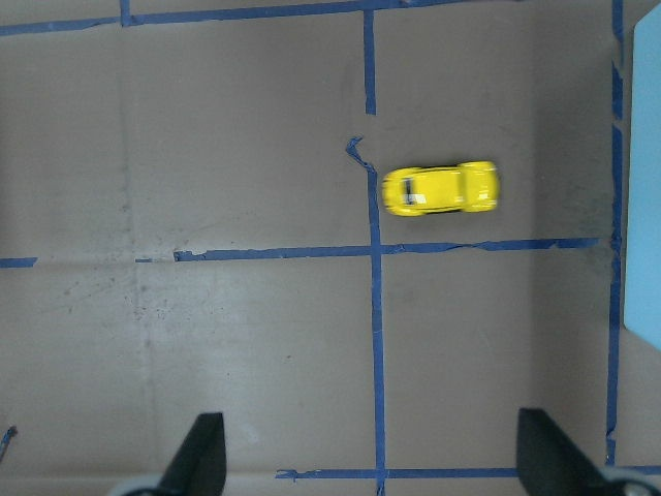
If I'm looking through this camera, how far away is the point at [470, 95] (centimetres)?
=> Close to 46.8 cm.
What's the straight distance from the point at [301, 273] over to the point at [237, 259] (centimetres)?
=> It comes to 6.8 cm.
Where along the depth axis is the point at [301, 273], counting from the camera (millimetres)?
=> Around 494 mm.
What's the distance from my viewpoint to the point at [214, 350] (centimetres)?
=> Somewhere near 50.7 cm.
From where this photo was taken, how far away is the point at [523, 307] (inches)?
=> That's 19.1 in.
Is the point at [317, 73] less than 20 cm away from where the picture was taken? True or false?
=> False.
